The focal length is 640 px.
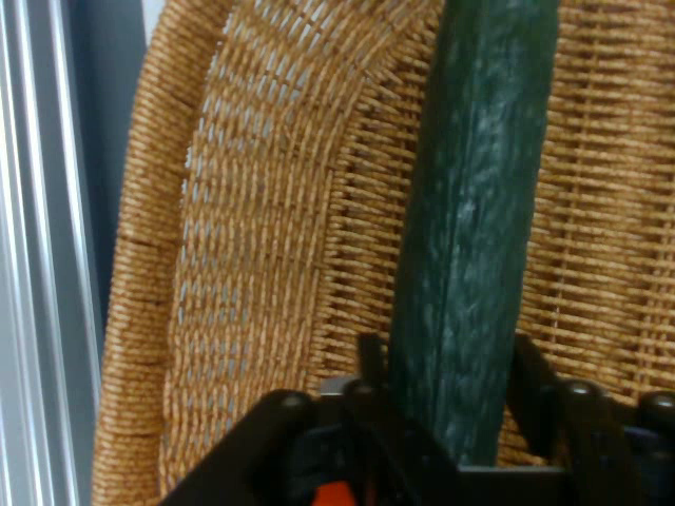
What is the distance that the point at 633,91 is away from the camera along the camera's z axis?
0.204m

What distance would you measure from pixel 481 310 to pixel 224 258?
0.360 feet

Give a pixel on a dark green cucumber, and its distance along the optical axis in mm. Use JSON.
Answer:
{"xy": [474, 220], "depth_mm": 147}

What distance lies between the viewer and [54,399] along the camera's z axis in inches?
12.67

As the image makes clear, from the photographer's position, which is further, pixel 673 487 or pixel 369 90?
pixel 369 90

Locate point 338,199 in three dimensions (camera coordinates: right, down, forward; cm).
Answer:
(0.0, -2.0, 23.7)

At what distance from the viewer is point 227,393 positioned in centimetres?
23.2

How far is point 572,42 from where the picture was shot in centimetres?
21.0

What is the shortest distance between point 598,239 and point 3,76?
0.285m

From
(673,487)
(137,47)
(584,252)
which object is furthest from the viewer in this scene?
(137,47)

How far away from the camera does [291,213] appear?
234 mm

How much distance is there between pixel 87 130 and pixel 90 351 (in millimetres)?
109

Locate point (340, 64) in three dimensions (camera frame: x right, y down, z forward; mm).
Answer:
(1, -67, 228)

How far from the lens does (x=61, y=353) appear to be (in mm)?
321

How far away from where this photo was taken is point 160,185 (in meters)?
0.209

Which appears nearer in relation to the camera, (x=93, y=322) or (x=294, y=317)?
(x=294, y=317)

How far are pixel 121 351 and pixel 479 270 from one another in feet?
0.400

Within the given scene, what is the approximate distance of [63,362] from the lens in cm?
32.1
